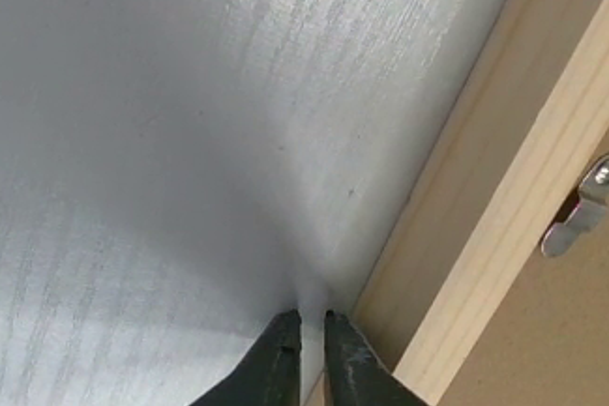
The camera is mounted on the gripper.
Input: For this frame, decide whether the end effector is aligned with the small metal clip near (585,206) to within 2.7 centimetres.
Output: No.
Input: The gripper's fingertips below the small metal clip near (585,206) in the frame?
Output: Yes.
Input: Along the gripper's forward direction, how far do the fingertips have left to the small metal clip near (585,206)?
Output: Looks like 0.8 centimetres.
